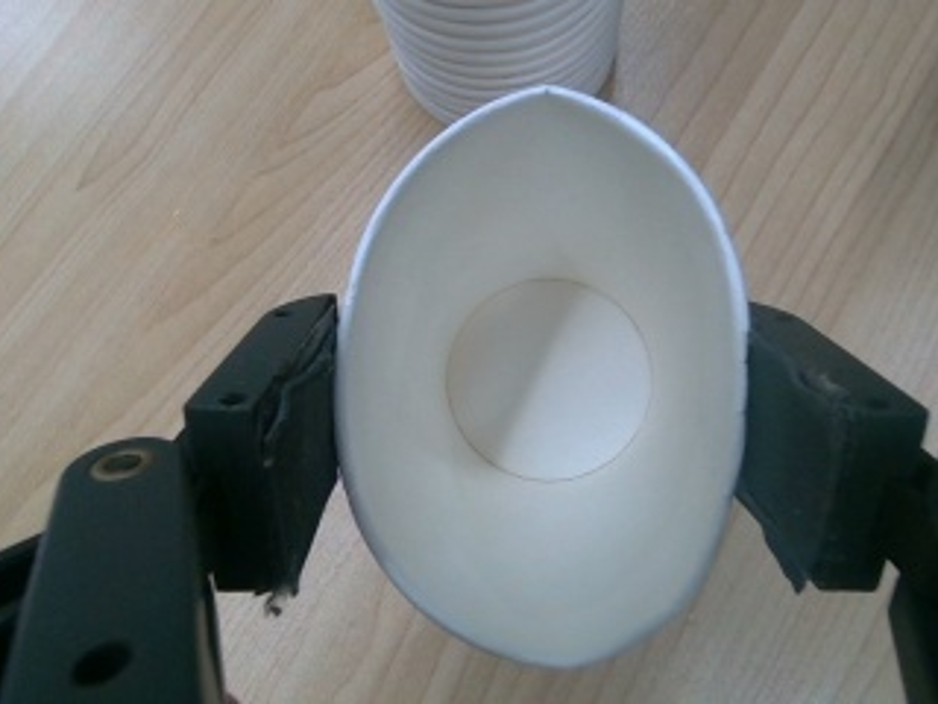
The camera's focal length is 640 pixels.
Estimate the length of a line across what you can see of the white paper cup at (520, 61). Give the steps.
Actual span ≈ 6.6 cm
Edges: (397, 61), (614, 61)
Span in the image = 614 - 397 = 217 px
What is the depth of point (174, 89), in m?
0.220
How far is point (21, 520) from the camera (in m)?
0.193
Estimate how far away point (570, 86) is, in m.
0.189
